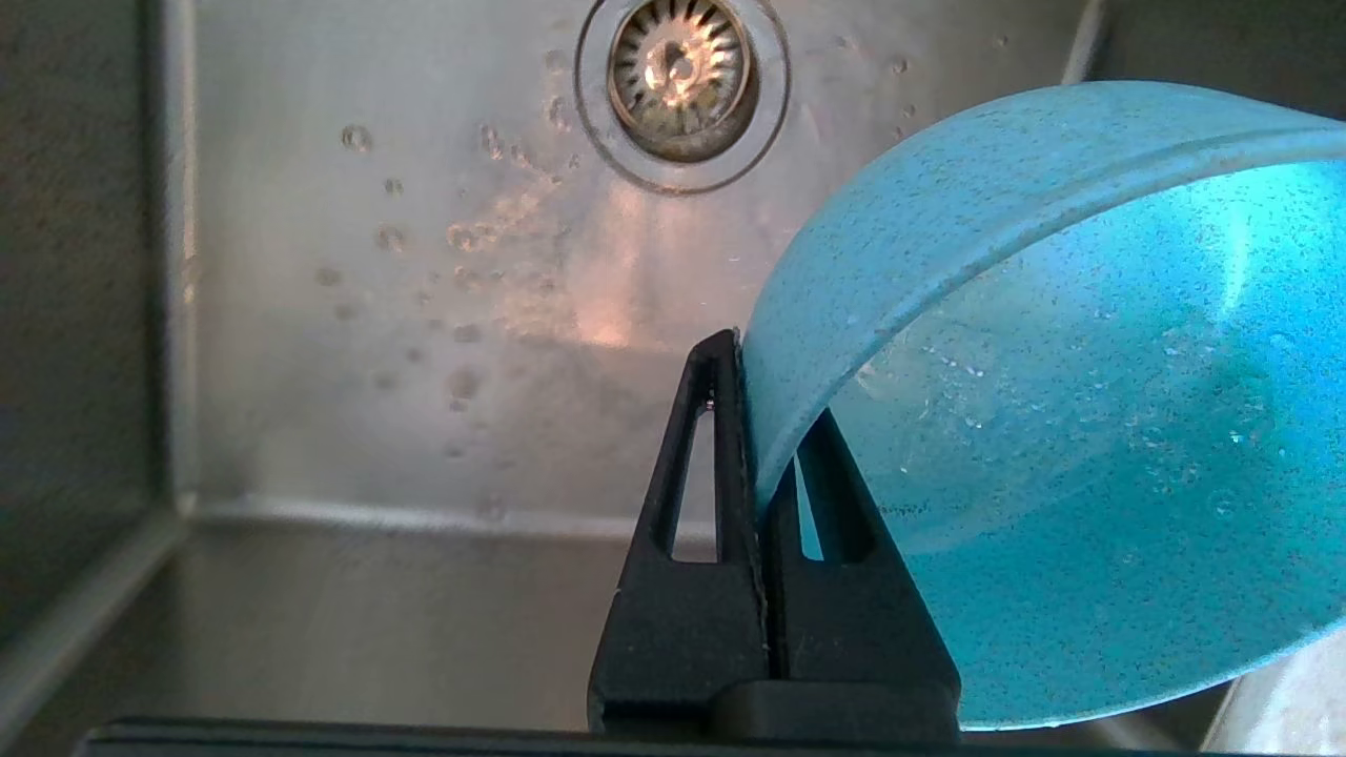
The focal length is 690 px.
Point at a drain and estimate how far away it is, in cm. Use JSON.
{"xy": [679, 61], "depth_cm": 35.6}
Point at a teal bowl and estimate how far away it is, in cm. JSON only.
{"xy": [1054, 301], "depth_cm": 15.7}
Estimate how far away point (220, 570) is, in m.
0.352
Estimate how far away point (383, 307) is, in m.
0.358
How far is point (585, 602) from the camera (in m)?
0.387
